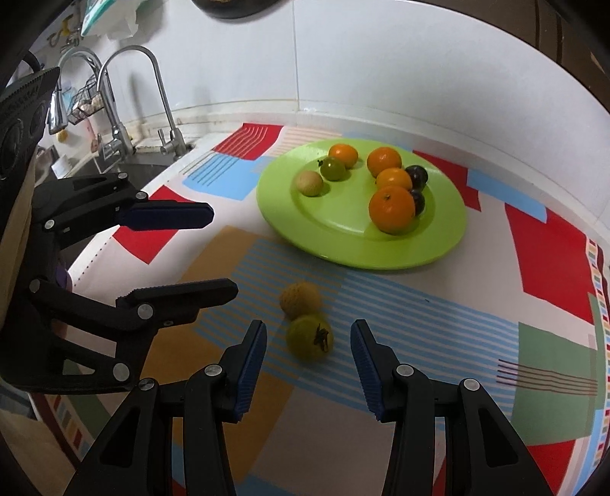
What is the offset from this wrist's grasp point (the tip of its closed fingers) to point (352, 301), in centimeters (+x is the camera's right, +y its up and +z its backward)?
(3.1, 0.8, -3.7)

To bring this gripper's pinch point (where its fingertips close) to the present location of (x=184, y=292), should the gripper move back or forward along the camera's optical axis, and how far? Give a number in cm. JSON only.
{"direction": "back", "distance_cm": 3.6}

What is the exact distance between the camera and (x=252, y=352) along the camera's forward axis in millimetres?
91

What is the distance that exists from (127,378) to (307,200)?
0.210 m

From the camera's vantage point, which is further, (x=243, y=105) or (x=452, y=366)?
(x=243, y=105)

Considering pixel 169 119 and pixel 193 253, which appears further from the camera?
pixel 169 119

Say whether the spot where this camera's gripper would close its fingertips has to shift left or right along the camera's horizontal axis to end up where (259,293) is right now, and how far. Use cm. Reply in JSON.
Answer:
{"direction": "left", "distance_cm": 3.8}

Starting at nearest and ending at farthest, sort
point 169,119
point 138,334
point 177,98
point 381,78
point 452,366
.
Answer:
1. point 138,334
2. point 452,366
3. point 381,78
4. point 169,119
5. point 177,98

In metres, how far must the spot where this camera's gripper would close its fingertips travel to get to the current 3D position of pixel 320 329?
0.006

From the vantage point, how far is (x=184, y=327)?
6.12 inches

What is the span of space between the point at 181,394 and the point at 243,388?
23 millimetres

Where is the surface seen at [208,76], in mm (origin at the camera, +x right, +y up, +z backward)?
(-191, 355, -314)

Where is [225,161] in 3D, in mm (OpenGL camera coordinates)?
(-118, 144, -299)

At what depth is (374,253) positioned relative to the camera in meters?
0.174

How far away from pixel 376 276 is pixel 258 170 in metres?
0.202

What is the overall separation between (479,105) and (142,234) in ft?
1.482

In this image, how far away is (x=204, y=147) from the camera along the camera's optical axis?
355 millimetres

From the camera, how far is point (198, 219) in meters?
0.132

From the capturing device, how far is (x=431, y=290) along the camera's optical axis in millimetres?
168

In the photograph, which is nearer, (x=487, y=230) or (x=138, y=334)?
(x=138, y=334)

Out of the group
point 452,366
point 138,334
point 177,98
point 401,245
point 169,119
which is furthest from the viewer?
point 177,98

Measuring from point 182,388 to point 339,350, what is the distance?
0.102 metres

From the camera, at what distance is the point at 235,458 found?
0.328 ft

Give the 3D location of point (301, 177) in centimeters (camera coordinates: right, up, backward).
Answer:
(-0.7, 8.4, -22.5)

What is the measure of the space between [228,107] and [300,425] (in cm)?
48.7

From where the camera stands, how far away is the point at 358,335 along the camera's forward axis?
103 mm

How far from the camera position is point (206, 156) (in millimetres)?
300
